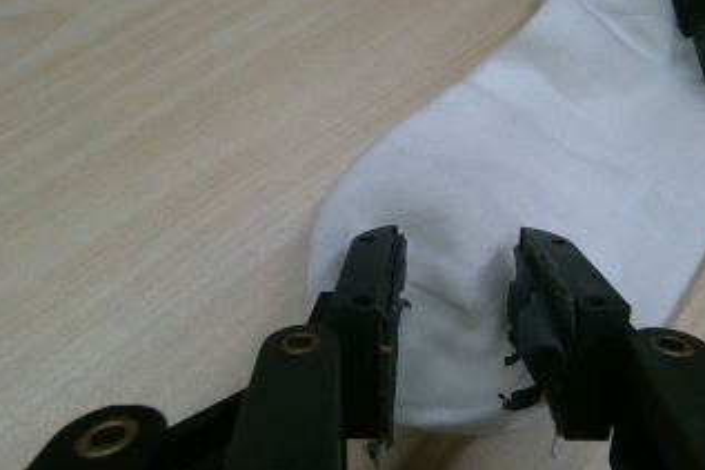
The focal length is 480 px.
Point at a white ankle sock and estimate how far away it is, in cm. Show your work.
Location: (583, 143)
Endpoints: (462, 83), (665, 315)
Size in the image = √((665 - 462)² + (315 - 83)²) = 308 px
Physical size ≈ 8.1 cm
Depth = focal length · physical size / size in the image = 480 · 8.1 / 308 = 12.6 cm
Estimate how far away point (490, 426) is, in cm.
9.5
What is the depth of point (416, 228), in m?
0.104
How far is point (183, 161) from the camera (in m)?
0.127
